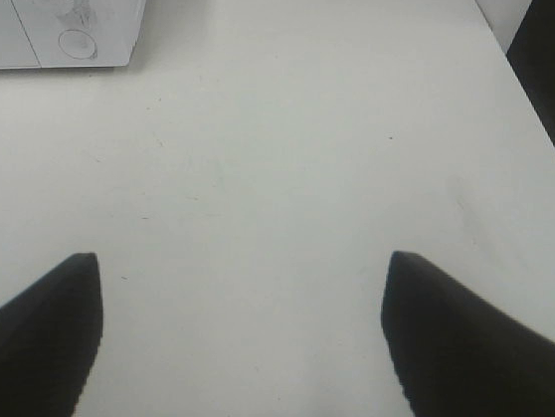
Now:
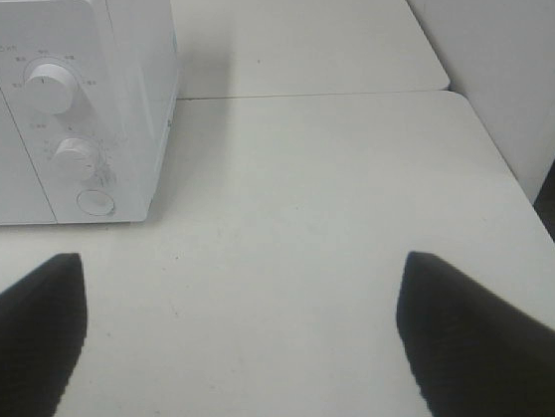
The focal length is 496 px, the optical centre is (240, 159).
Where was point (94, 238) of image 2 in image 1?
[79, 83]
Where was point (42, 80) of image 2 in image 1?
out of view
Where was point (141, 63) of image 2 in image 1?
out of view
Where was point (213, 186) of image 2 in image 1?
[194, 38]
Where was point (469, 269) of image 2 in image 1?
[437, 105]
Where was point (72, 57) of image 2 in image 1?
out of view
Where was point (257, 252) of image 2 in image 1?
[237, 94]
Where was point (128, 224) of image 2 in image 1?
[112, 71]
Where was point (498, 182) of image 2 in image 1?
[474, 32]
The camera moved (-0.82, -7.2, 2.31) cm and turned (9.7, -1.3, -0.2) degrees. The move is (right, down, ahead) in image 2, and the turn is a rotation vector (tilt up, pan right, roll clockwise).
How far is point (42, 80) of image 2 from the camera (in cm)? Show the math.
In image 1: out of view, so can't triangulate
Depth by eye ≈ 38.1 cm
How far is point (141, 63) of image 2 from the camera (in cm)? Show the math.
In image 1: out of view, so can't triangulate
Depth by eye ≈ 49.5 cm
